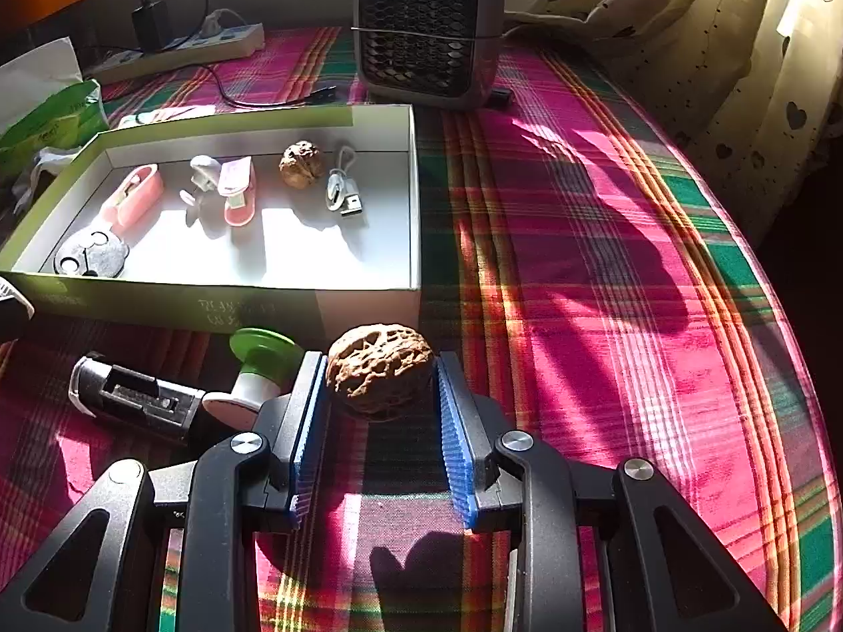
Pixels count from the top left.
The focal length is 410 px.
Of the walnut and the small grey fan, the more compact one in real life is the walnut.
the depth move for the small grey fan to reach the walnut, relative to the camera, is closer
Along the image's vertical axis, the small grey fan is displaced from the walnut in this direction: up.
